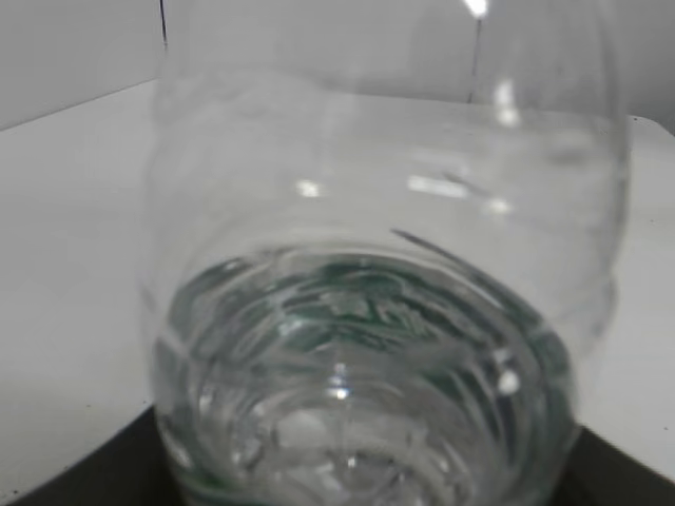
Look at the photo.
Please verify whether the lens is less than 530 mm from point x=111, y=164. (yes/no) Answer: yes
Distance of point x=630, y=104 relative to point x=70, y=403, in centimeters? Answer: 56.7 cm
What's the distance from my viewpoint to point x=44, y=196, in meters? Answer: 0.334 m
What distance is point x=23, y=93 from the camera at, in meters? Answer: 0.448 m
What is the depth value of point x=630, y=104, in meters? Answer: 0.542 m
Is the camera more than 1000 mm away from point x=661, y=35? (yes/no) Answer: no
